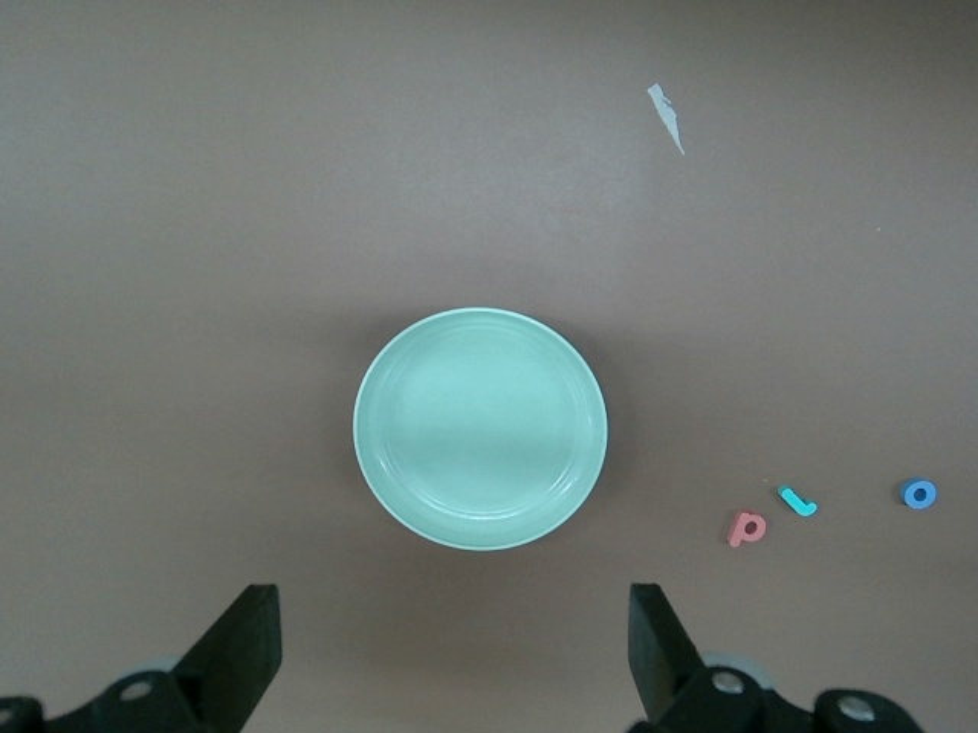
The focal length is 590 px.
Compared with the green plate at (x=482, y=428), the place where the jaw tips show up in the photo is lower.
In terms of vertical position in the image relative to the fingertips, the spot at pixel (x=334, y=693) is further down.
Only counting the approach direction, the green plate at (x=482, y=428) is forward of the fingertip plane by 32 cm.
